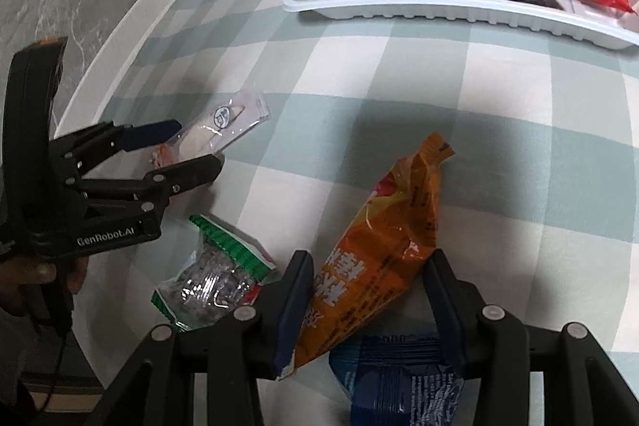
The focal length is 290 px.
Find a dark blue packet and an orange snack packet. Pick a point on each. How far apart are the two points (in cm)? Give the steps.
Dark blue packet: pixel (400, 393), depth ≈ 8.7 cm
Orange snack packet: pixel (390, 234), depth ≈ 11.2 cm
Difference in the image plane ≈ 6.1 cm
Depth difference = 11.2 - 8.7 = 2.5 cm
Total distance = √(difference in the image plane² + depth difference²) = √(6.1² + 2.5²) = 6.6 cm
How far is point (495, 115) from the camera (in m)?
0.14
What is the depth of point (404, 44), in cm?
18.1
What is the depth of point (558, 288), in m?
0.10
